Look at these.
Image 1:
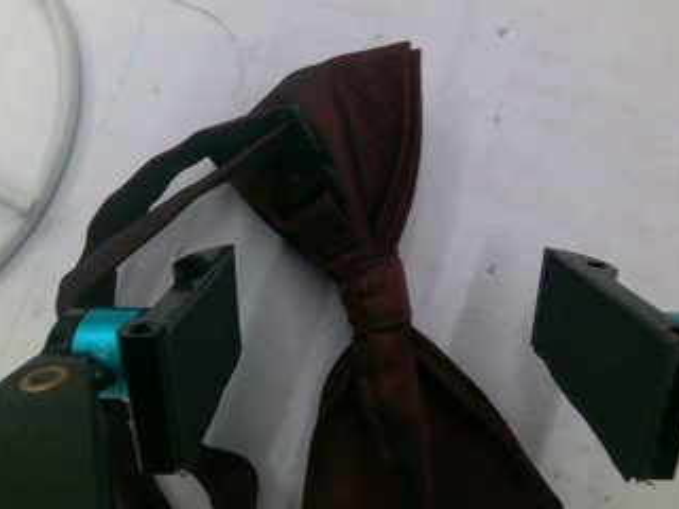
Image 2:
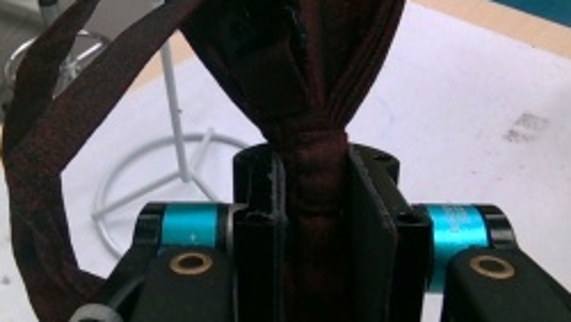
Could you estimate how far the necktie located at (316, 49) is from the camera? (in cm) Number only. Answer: 8.4
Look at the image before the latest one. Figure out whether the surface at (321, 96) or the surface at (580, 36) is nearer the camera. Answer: surface at (321, 96)
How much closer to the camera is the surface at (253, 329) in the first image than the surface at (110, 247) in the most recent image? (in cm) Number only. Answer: 20.2
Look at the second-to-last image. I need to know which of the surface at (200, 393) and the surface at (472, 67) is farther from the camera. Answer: surface at (472, 67)
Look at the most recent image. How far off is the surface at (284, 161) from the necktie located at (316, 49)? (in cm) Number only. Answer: 2.0
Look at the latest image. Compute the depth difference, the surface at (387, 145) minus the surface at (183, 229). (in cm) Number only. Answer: 33.4
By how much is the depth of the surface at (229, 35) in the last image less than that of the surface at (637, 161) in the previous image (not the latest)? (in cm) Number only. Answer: 3.7
